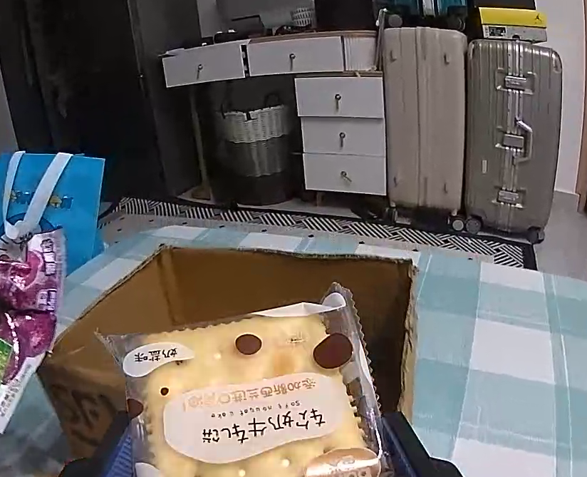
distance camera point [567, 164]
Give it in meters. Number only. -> 2.03
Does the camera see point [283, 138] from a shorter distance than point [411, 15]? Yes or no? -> No
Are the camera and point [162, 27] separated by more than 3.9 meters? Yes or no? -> No
